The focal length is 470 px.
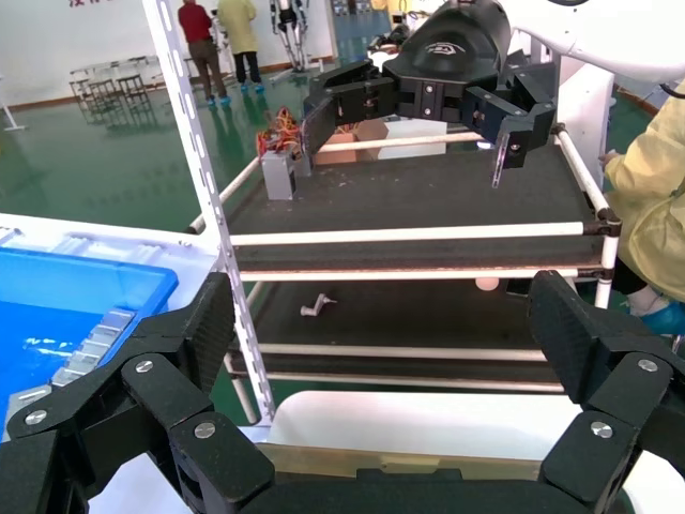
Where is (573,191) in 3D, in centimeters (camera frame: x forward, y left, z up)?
(122.8, -61.6, 17.6)

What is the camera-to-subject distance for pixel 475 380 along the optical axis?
131.0 cm

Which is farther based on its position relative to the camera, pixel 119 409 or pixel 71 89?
pixel 71 89

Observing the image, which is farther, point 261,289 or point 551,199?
point 261,289

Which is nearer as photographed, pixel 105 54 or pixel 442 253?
pixel 442 253

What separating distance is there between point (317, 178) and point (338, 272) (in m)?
0.601

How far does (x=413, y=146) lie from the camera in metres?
1.846

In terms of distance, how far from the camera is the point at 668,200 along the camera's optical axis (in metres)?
1.034

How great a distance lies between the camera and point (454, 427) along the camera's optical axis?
0.748 meters

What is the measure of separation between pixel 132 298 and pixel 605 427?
0.542m

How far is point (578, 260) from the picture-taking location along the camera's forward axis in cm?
104.5

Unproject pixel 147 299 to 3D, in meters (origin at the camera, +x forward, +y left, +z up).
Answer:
(0.537, 0.224, -0.049)

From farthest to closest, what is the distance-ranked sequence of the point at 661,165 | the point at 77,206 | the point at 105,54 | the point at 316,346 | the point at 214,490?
the point at 105,54 → the point at 77,206 → the point at 316,346 → the point at 661,165 → the point at 214,490

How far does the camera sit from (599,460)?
75mm

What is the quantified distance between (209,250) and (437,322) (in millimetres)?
986

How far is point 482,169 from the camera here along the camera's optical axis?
4.920 ft

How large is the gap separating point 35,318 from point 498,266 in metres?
0.904

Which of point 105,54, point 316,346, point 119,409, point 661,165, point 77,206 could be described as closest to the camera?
point 119,409

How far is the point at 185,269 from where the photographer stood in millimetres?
626

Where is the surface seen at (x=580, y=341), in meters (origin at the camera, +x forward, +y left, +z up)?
(0.122, -0.063, -0.022)

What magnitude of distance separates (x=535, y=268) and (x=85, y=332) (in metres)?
0.912

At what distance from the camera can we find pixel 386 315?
1531 millimetres

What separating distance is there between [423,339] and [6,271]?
1.103 m
